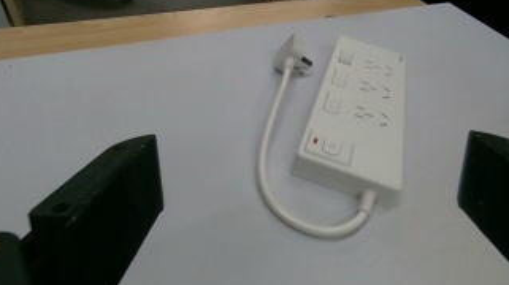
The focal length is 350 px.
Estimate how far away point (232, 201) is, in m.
0.258
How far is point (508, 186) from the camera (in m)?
0.079
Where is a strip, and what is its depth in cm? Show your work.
Position in the image: (359, 117)
Edge pixels: (314, 104), (403, 133)
Size in the image = √((403 - 314)² + (133 - 104)²) = 94 px
True size ≈ 8.4 cm
Distance from the camera = focal length × true size / size in the image = 350 × 8.4 / 94 = 31.3 cm
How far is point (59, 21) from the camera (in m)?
1.472
